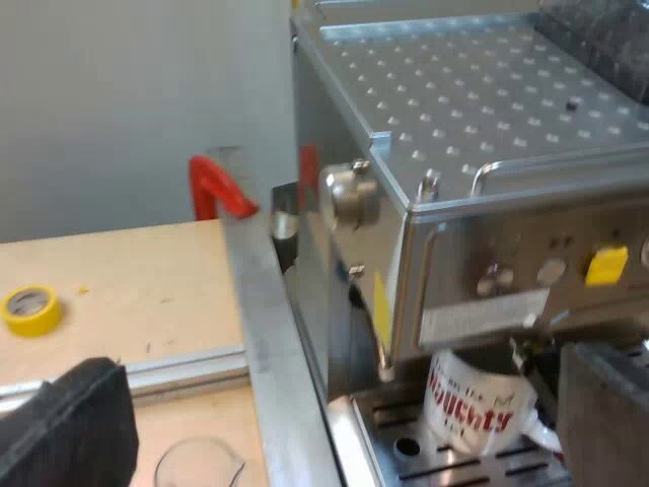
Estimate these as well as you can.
1. In this photo, does the spot at pixel 382,438 lie less than 200 mm from the point the shot was taken from?
A. No
B. Yes
A. No
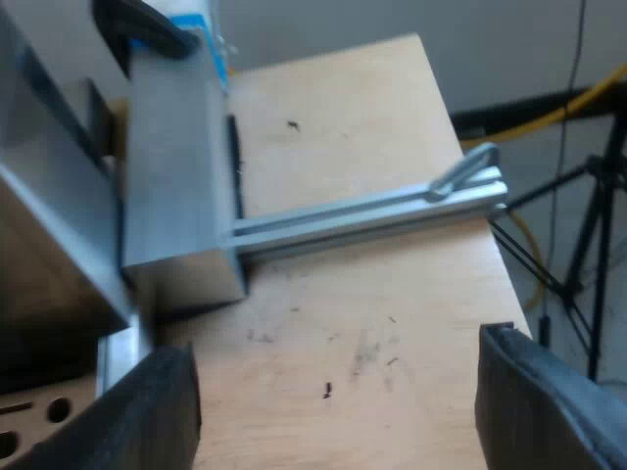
2. In this photo, does the spot at pixel 143,443 lie less than 200 mm from the point the shot was taken from?
A. Yes
B. No
A. Yes
